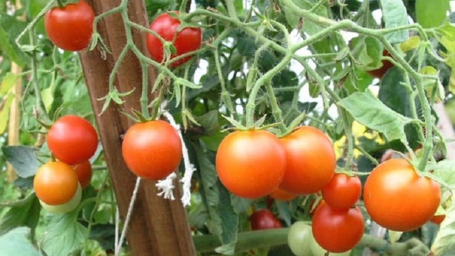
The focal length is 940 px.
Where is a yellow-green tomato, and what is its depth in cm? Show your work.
Pixel: (65, 205)
Edge pixels: (46, 210), (81, 196)
Size in pixels = √((81 − 46)² + (210 − 196)²) = 38 px
True size ≈ 2.5 cm
Distance = focal length × true size ÷ size in pixels = 940 × 2.5 ÷ 38 = 61.8 cm
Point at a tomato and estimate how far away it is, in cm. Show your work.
Pixel: (400, 195)
Edge pixels: (366, 180), (435, 211)
Size in pixels = √((435 − 366)² + (211 − 180)²) = 76 px
True size ≈ 3.8 cm
Distance = focal length × true size ÷ size in pixels = 940 × 3.8 ÷ 76 = 47.0 cm
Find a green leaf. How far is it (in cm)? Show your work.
Pixel: (375, 115)
Edge pixels: (344, 98), (405, 135)
Size in pixels = √((405 − 344)² + (135 − 98)²) = 71 px
True size ≈ 3.7 cm
Distance = focal length × true size ÷ size in pixels = 940 × 3.7 ÷ 71 = 49.0 cm
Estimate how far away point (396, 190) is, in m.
0.472
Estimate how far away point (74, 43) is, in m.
0.541
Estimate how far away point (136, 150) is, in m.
0.508
